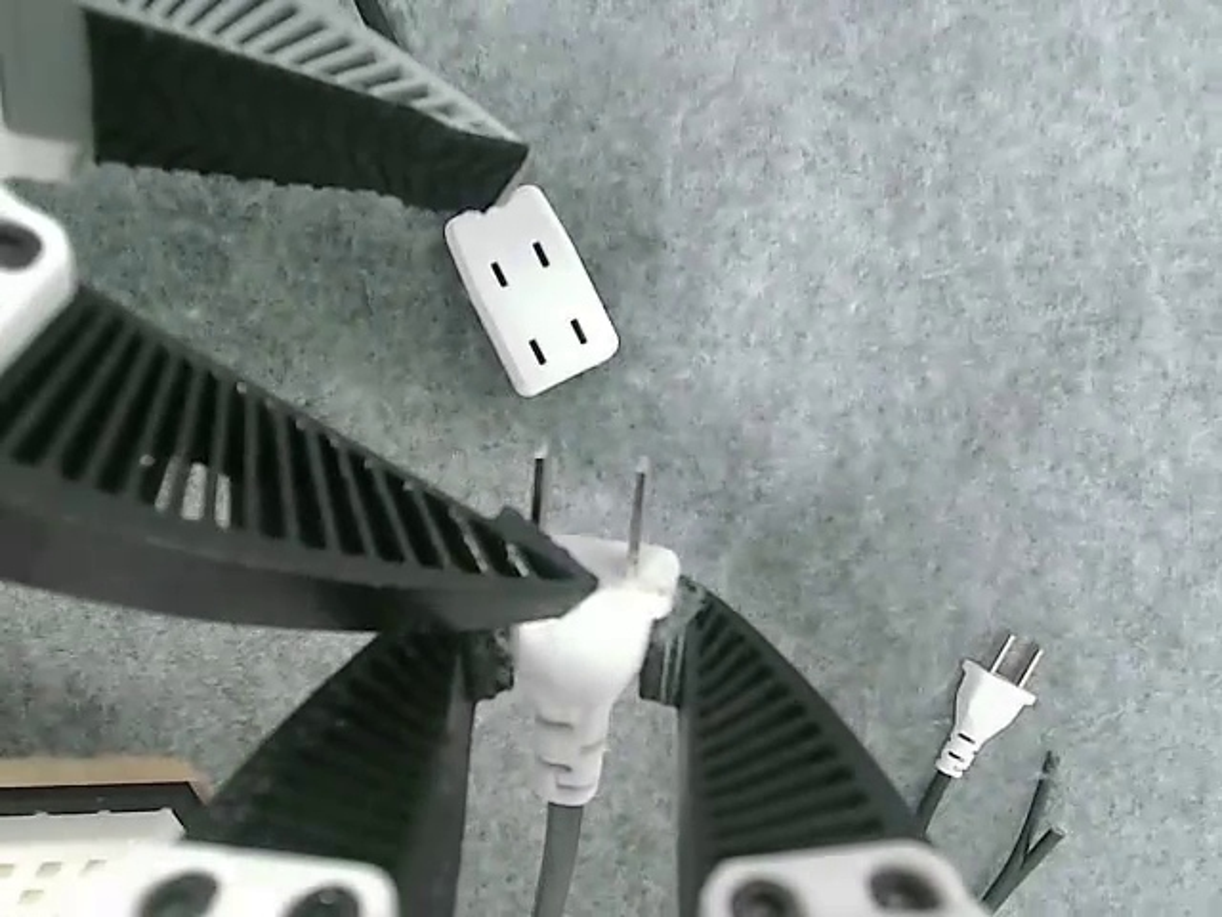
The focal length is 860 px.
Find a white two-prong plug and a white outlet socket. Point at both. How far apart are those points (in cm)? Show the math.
White two-prong plug: pixel (575, 669), depth ~ 12.2 cm
White outlet socket: pixel (531, 287), depth ~ 23.1 cm
Gap across the image ~ 7.6 cm
Depth gap = 23.1 - 12.2 = 10.9 cm
Straight-line distance = sqrt(gap across the image**2 + depth gap**2) = sqrt(7.6**2 + 10.9**2) = 13.3 cm
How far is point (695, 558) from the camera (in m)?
0.27
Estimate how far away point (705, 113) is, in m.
0.26
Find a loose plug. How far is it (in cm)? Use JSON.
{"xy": [993, 705], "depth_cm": 29.9}
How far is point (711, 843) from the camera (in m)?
0.08
